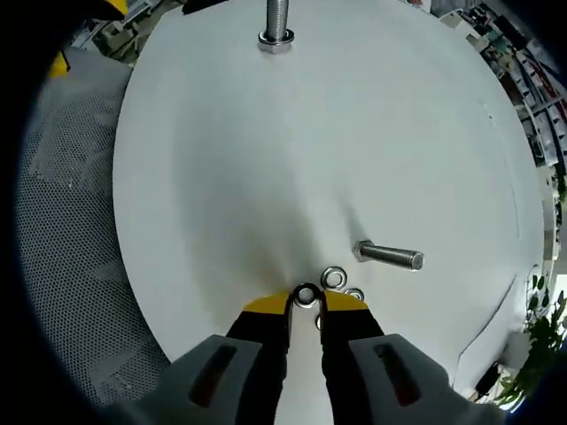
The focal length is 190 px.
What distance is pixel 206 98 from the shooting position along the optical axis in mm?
129

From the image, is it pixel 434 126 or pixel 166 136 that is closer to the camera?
pixel 166 136

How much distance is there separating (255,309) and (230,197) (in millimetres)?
77

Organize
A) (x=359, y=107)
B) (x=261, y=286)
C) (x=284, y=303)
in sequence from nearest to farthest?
(x=284, y=303)
(x=261, y=286)
(x=359, y=107)

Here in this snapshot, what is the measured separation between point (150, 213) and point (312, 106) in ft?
0.522

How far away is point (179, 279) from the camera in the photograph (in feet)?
0.376

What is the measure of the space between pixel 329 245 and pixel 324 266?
0.048ft

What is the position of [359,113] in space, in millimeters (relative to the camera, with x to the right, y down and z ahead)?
(54, -84, 141)

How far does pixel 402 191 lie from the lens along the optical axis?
0.137 metres

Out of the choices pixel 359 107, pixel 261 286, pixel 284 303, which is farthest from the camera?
pixel 359 107

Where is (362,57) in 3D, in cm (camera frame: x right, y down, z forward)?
(7.5, -17.6, 15.2)

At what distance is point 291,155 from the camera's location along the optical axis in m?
0.131

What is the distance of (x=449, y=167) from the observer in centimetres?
14.7

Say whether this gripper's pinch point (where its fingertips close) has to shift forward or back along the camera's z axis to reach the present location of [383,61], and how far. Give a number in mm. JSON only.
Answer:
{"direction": "forward", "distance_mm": 27}

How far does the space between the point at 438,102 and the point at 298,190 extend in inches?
8.76

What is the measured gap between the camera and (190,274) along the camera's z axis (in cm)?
11.6

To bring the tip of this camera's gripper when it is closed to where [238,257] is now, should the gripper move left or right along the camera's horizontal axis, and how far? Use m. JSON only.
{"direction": "left", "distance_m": 0.051}

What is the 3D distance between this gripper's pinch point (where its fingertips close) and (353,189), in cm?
7.7

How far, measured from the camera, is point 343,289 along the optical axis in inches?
4.94

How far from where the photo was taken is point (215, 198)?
0.404 ft

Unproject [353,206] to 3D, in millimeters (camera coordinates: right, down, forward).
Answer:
(40, -3, 132)

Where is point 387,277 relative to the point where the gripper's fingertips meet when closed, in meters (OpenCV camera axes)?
(0.060, -0.003, 0.002)

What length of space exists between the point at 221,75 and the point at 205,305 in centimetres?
20.1

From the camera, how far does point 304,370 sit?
11.6 cm

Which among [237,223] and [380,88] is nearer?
[237,223]

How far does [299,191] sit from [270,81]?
10.4cm

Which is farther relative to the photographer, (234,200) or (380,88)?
(380,88)
